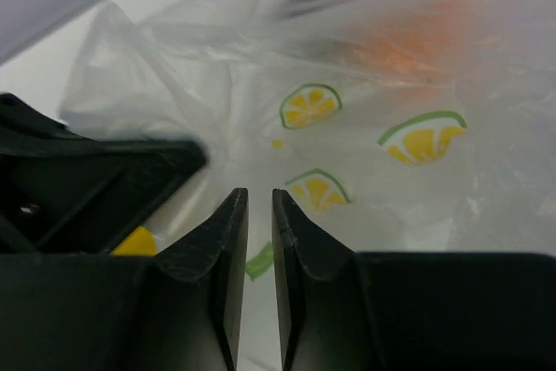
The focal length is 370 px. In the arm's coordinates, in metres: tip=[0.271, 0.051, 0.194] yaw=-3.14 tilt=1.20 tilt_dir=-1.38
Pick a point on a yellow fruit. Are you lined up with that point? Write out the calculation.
Yellow fruit: pixel (313, 102)
Where the gripper would land if lowered vertically: (359, 230)
Offset right in the picture ≈ -0.037 m
Offset up in the picture ≈ 0.125 m
Picture right, in the arm's axes = (cos(yaw), sin(yaw)) = (cos(-3.14), sin(-3.14)) = (-1.000, -0.002)
Picture up, in the arm's axes = (-sin(yaw), cos(yaw)) = (0.002, -1.000)
Move = offset right × picture right + offset up × picture up = -0.037 × (-1.000, -0.002) + 0.125 × (0.002, -1.000) = (0.037, -0.125) m
New position = tip + move = (0.271, 0.051) + (0.037, -0.125) = (0.308, -0.074) m
Distance to move = √(0.037² + (-0.125)²) = 0.130 m
Lined up (within 0.02 m)? 0.130 ≥ 0.02, so no
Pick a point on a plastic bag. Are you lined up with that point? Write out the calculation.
Plastic bag: pixel (394, 98)
Where the gripper would land if lowered vertically: (359, 230)
Offset right in the picture ≈ 0.039 m
Offset up in the picture ≈ 0.116 m
Picture right, in the arm's axes = (cos(yaw), sin(yaw)) = (cos(-3.14), sin(-3.14)) = (-1.000, -0.002)
Picture up, in the arm's axes = (-sin(yaw), cos(yaw)) = (0.002, -1.000)
Move = offset right × picture right + offset up × picture up = 0.039 × (-1.000, -0.002) + 0.116 × (0.002, -1.000) = (-0.039, -0.116) m
New position = tip + move = (0.271, 0.051) + (-0.039, -0.116) = (0.232, -0.065) m
Distance to move = √((-0.039)² + (-0.116)²) = 0.122 m
Lined up (within 0.02 m)? 0.122 ≥ 0.02, so no
